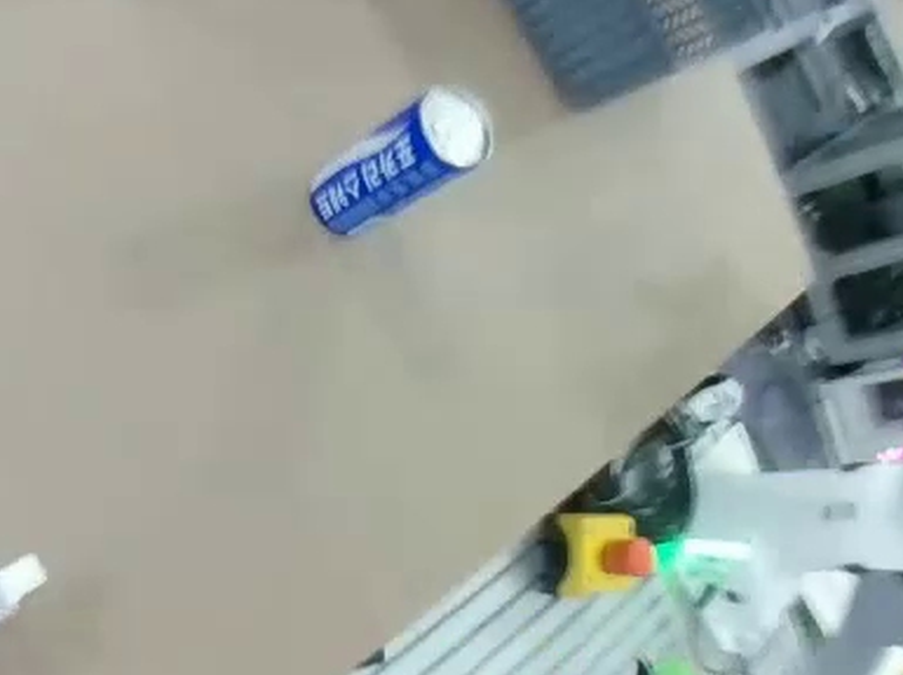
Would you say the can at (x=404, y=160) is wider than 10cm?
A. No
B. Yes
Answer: A
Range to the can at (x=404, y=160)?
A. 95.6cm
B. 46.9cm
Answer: B
